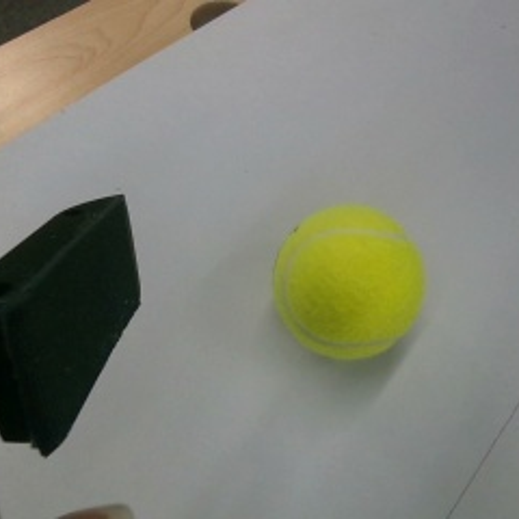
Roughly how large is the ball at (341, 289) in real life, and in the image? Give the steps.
Real size ≈ 6.3 cm
Edge pixels: (295, 336), (402, 229)
Size in the image = √((402 − 295)² + (336 − 229)²) = 151 px
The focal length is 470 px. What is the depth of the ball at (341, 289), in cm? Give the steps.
Depth = focal length × real size ÷ size in the image = 470 × 6.3 ÷ 151 = 19.6 cm
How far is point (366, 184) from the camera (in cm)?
27.8
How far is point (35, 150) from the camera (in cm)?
26.8
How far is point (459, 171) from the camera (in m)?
0.29
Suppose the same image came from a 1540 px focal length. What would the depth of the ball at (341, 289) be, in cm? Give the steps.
Depth = focal length × real size ÷ size in the image = 1540 × 6.3 ÷ 151 = 64.3 cm
